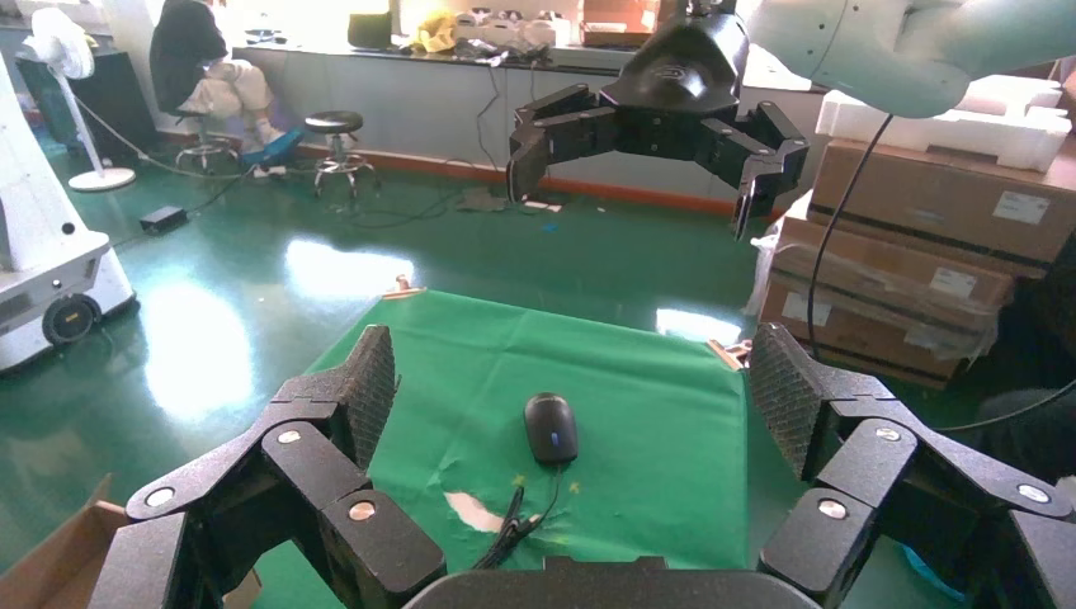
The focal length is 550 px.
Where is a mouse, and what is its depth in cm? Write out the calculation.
Location: (547, 412)
Opposite edges: (526, 433), (575, 424)
Size in pixels = √((575 − 526)² + (433 − 424)²) = 50 px
Physical size ≈ 6.1 cm
Depth = focal length × physical size ÷ size in pixels = 550 × 6.1 ÷ 50 = 67.1 cm
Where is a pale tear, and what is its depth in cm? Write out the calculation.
Location: (472, 513)
Opposite edges: (446, 494), (498, 530)
Size in pixels = √((498 − 446)² + (530 − 494)²) = 63 px
Physical size ≈ 7.2 cm
Depth = focal length × physical size ÷ size in pixels = 550 × 7.2 ÷ 63 = 62.9 cm
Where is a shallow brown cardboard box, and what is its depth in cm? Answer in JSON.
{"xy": [868, 343], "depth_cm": 230.6}
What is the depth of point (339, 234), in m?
3.166
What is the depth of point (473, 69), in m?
3.444
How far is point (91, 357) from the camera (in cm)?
224.9
